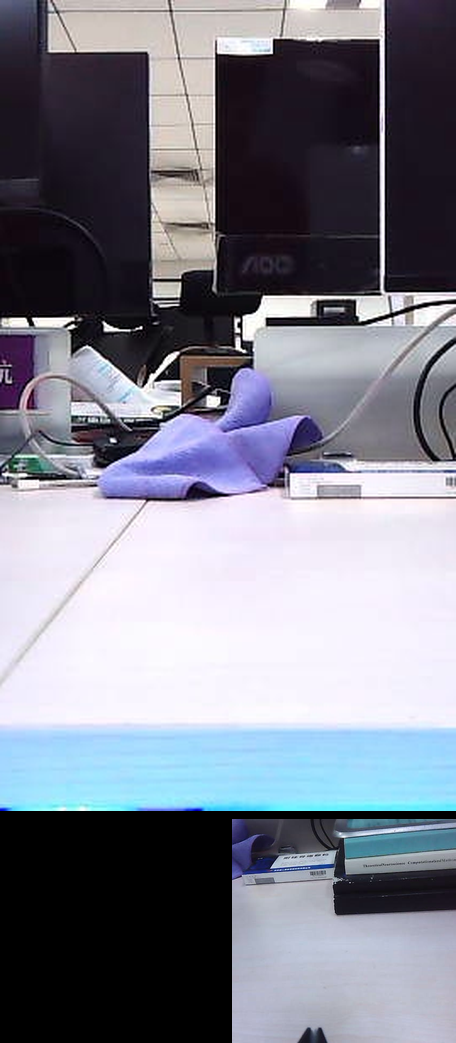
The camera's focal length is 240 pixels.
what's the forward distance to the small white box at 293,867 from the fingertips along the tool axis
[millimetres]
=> 419 mm.
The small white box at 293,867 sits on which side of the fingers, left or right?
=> Left, as far as I can tell.
